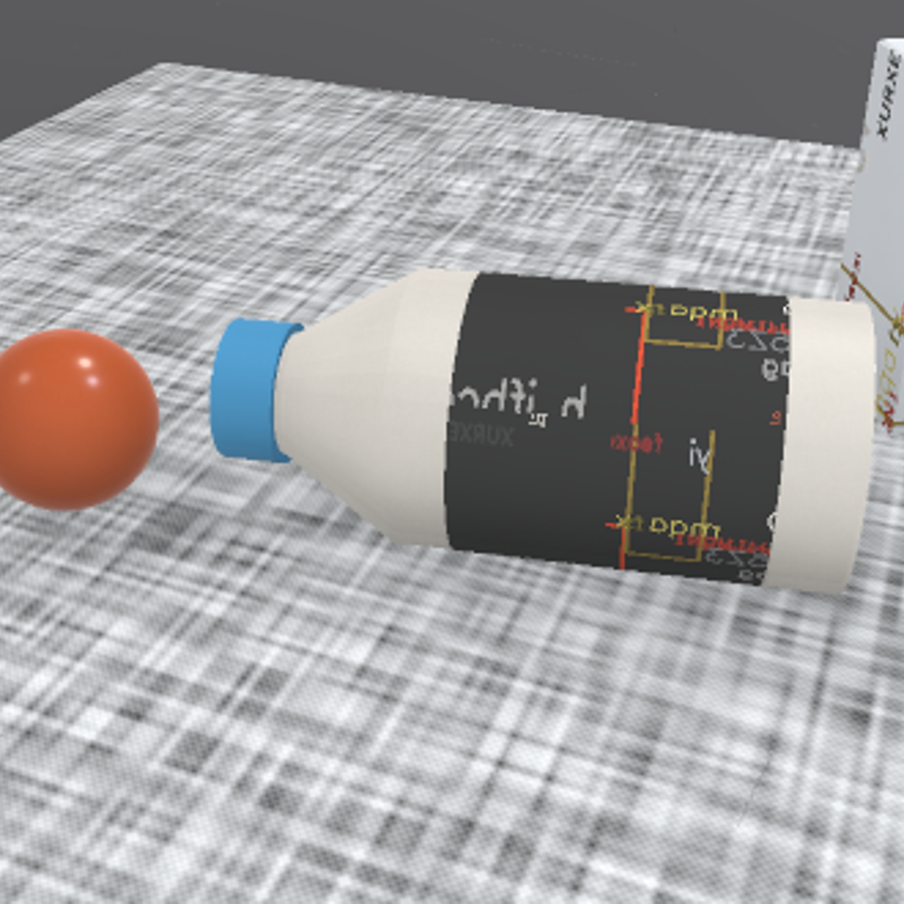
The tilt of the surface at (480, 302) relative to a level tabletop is 10°.
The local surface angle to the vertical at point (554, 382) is 46°.
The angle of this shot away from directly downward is 57°.
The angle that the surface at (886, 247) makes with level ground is 90°.
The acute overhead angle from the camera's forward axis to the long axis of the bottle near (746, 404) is 79°.
